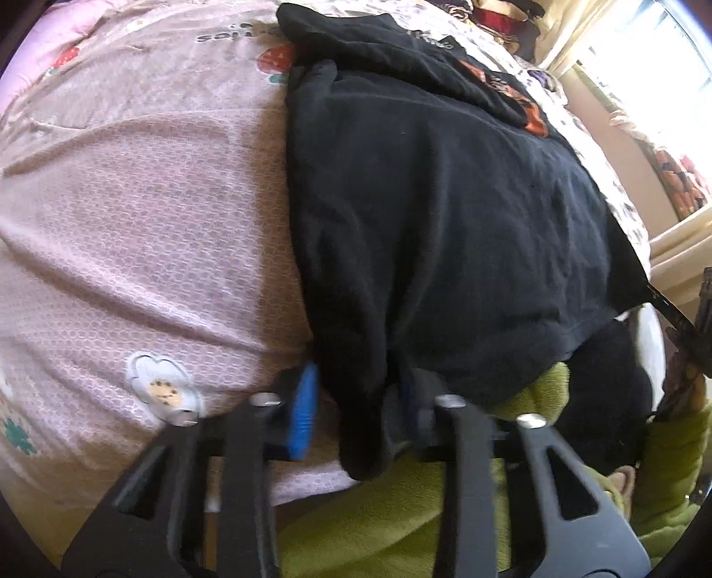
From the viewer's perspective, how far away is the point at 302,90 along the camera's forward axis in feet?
0.423

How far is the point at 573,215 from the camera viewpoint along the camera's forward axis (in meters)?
0.207

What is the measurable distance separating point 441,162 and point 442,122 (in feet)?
0.143

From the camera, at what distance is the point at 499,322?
0.138 metres

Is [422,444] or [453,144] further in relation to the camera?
[453,144]

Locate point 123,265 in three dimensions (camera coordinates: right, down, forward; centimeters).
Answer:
(-9.8, -0.8, 8.5)

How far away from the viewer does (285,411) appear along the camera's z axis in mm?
73

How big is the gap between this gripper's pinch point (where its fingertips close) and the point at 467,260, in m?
0.077

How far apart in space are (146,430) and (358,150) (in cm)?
16.4

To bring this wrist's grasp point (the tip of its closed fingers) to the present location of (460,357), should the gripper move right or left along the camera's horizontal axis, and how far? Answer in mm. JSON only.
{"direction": "right", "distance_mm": 52}

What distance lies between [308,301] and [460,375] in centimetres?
8.4

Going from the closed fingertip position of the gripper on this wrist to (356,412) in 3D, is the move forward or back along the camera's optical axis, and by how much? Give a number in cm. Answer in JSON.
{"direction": "back", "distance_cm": 2.8}

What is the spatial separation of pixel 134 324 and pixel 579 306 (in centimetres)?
30.5

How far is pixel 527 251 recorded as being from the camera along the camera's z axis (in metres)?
0.162

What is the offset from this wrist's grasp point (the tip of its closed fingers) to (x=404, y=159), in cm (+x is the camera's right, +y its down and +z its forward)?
(2.7, -10.3, 0.8)

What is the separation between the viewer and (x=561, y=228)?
7.49 inches

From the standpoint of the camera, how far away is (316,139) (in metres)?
0.122

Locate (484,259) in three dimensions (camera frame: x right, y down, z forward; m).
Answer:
(0.073, -0.014, 0.143)

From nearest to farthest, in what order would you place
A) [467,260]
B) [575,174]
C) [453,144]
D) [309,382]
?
[309,382]
[467,260]
[453,144]
[575,174]

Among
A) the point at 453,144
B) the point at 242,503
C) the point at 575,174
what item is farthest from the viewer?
the point at 575,174

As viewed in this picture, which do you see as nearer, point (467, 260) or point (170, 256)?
point (170, 256)

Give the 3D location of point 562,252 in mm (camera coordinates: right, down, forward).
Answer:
(175, -26, 184)

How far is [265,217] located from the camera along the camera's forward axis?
0.376ft

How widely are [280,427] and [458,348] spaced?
9.2cm

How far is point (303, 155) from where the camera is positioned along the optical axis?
0.383 feet

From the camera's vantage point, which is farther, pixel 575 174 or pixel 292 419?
pixel 575 174

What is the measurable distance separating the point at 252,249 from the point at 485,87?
11.72 inches
